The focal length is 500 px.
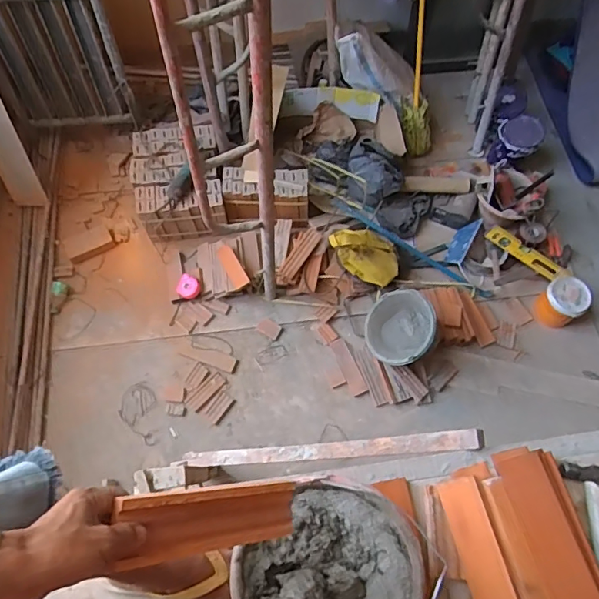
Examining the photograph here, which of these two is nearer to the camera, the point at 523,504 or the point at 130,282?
the point at 523,504

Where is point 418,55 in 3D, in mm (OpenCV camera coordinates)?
(515, -1055, 2167)

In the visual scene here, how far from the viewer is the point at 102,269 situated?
2.129 meters

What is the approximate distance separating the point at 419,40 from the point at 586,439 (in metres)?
1.892

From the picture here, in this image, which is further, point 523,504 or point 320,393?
point 320,393

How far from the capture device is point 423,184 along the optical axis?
7.106ft

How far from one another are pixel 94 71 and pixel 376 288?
59.76 inches

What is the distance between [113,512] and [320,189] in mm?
1943

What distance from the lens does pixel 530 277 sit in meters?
2.027

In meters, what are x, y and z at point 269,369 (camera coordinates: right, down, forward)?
(-0.118, 0.274, 1.946)

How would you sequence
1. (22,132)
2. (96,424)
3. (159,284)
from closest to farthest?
(96,424), (159,284), (22,132)

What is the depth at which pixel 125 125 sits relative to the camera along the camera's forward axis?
2385 mm

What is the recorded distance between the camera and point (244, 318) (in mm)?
2031

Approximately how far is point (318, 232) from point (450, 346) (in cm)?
71.1

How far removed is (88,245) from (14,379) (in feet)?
2.025

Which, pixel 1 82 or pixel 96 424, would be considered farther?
pixel 1 82

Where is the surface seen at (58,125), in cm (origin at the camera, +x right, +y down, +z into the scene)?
(-112.5, -81.2, 234.0)

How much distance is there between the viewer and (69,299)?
81.71 inches

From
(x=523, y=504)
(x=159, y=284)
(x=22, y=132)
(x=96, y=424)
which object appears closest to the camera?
(x=523, y=504)

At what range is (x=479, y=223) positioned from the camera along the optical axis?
200.4 cm

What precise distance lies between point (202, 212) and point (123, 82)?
0.728 meters

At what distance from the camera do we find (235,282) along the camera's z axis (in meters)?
1.956

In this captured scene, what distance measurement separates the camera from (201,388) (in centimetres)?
190.4
